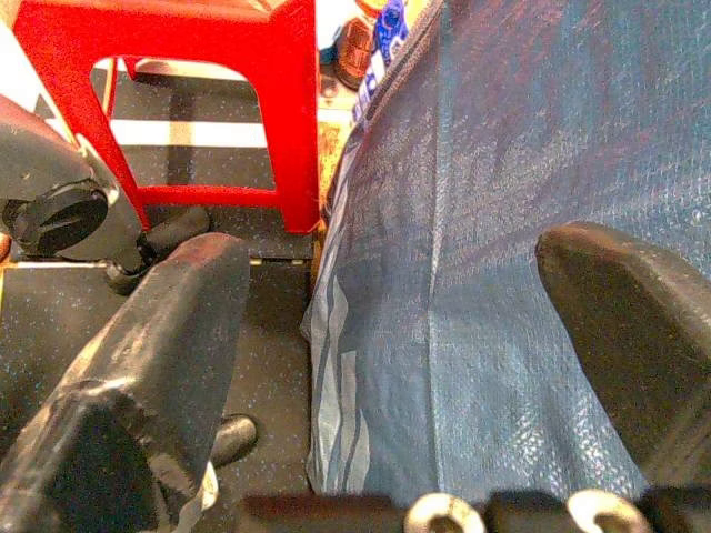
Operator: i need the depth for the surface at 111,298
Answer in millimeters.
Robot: Somewhere near 746 millimetres.
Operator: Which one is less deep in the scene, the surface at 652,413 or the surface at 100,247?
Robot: It's the surface at 652,413.
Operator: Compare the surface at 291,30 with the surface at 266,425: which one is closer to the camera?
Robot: The surface at 291,30 is in front.
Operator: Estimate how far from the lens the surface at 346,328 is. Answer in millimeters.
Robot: 432 millimetres, roughly.
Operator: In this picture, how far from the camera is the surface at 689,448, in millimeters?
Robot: Approximately 63 millimetres.
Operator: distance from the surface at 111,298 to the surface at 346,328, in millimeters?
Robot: Best guess: 512 millimetres.
